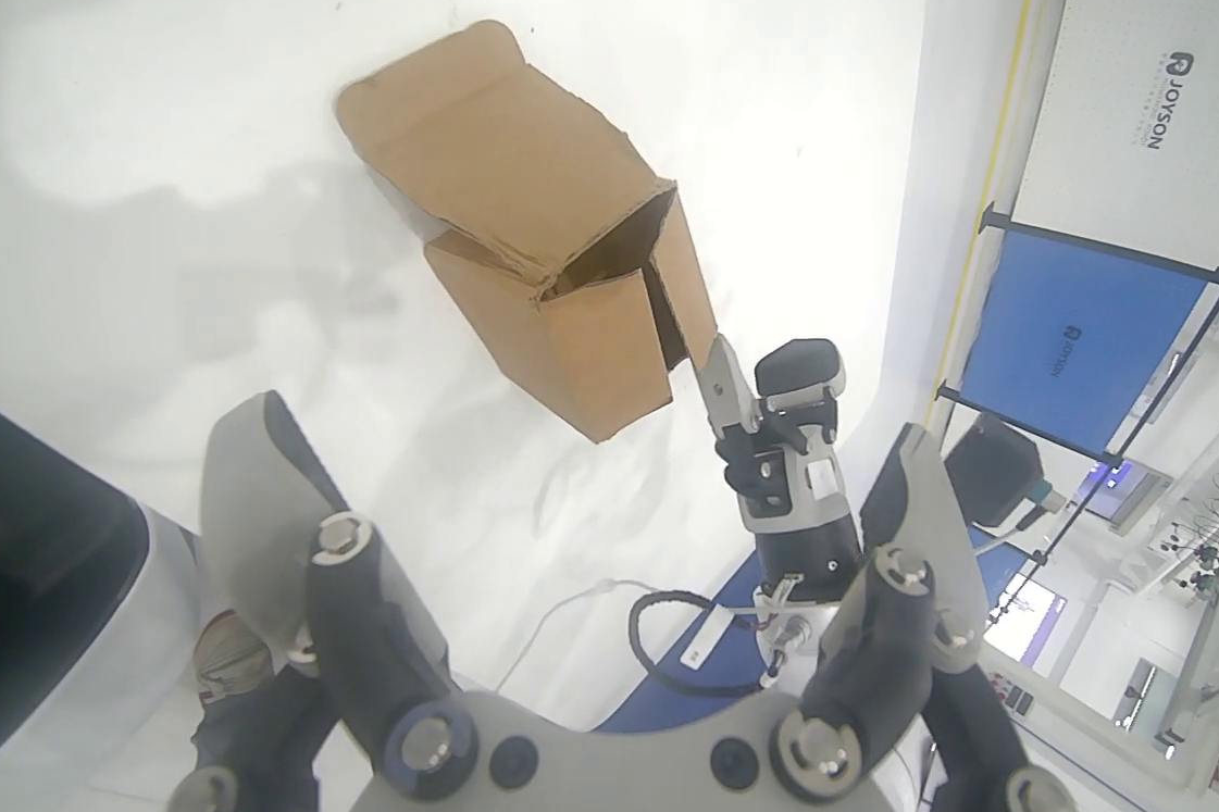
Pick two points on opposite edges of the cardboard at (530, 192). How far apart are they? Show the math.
Physical span ~ 16.4 cm
Edges: (432, 45), (669, 400)
Apparent span = sqrt((669 - 432)**2 + (400 - 45)**2) = 427 px
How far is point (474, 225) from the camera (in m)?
0.174
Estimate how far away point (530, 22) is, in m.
0.209
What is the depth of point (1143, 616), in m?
4.986
